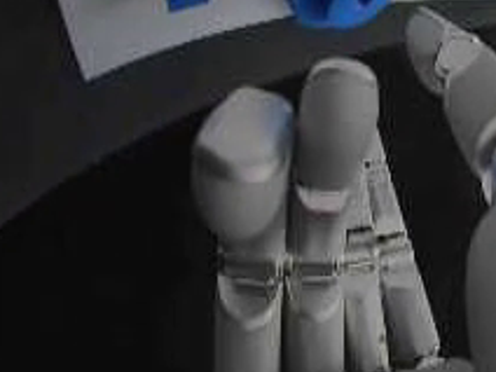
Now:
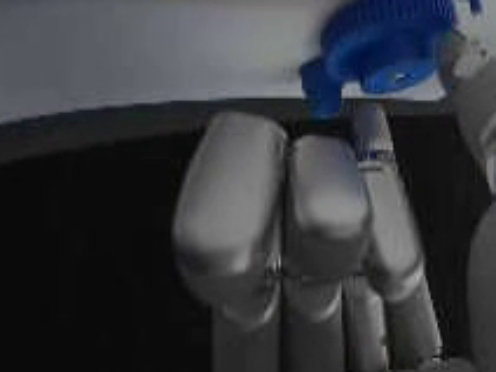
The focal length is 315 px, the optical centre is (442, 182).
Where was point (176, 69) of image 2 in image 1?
out of view
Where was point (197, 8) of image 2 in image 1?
out of view
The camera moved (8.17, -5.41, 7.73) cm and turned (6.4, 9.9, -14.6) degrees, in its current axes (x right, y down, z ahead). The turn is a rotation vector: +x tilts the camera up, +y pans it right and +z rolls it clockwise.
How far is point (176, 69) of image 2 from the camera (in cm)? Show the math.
In image 1: out of view, so can't triangulate
Estimated depth ≈ 9.7 cm
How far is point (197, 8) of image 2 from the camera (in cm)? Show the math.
In image 1: out of view, so can't triangulate
Estimated depth ≈ 7.5 cm
